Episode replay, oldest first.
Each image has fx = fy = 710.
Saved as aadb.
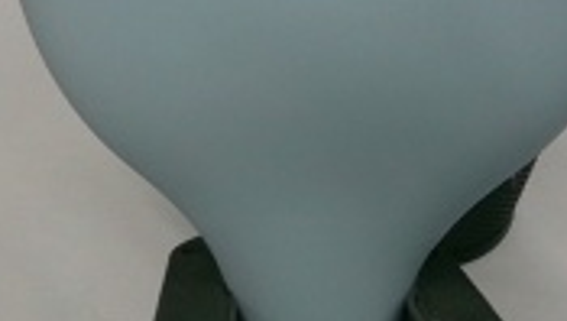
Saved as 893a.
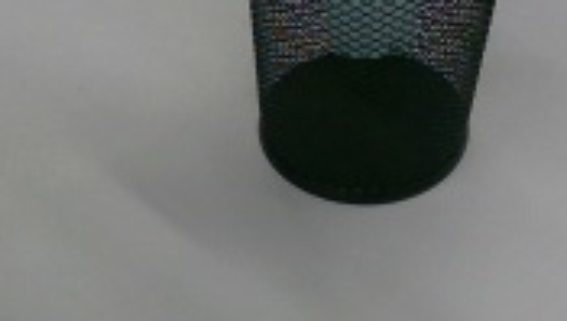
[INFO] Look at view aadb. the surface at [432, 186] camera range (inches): 3.2
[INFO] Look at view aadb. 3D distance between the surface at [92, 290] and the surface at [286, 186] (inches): 6.9
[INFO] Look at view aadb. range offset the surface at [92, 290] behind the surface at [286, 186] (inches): 6.1
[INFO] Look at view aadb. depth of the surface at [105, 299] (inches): 9.2
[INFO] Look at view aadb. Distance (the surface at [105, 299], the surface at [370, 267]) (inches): 6.7
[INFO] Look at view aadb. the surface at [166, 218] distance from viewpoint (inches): 10.4
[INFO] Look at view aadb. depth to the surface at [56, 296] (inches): 9.2
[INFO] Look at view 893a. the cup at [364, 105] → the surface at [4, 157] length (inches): 6.0
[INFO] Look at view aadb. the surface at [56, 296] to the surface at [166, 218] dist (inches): 2.0
